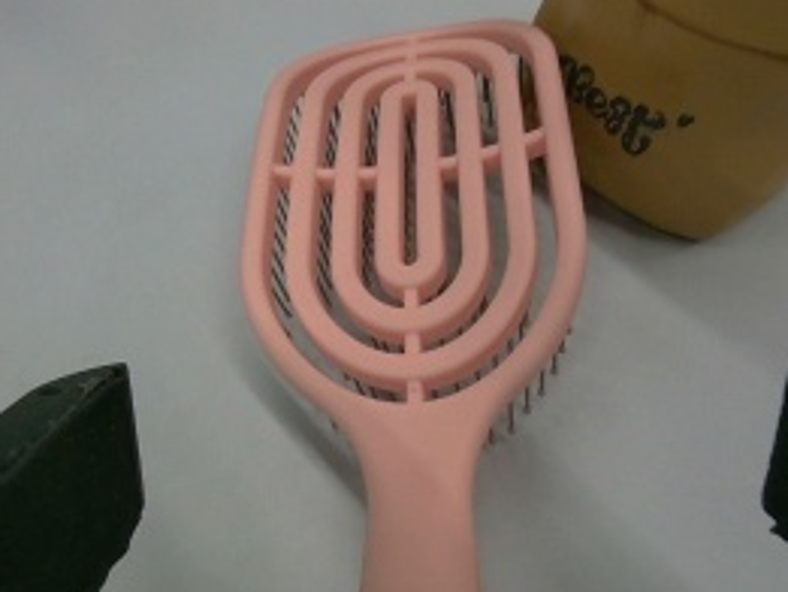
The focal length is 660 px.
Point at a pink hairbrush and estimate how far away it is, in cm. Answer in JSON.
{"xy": [412, 288], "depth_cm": 13.4}
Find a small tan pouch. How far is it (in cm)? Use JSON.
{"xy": [720, 70], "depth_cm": 13.2}
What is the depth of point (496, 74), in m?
0.154
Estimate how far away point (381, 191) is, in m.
0.143
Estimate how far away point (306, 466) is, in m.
0.150
